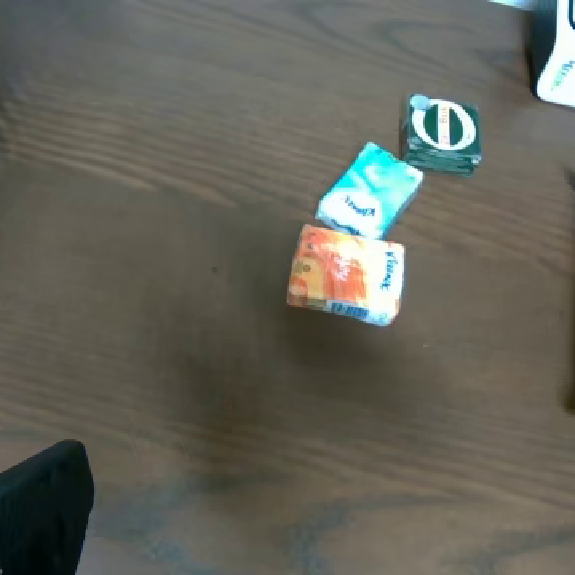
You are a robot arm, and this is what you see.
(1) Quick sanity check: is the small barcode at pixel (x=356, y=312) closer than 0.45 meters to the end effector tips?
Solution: yep
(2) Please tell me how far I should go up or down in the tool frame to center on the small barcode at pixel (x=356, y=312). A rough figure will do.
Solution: 9 centimeters down
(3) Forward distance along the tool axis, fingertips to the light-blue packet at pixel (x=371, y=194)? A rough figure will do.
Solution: approx. 30 centimeters
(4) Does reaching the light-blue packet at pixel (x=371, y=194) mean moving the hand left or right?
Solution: right
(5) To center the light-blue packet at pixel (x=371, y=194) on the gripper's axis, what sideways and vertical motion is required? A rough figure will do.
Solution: 2 centimeters to the right and 3 centimeters down
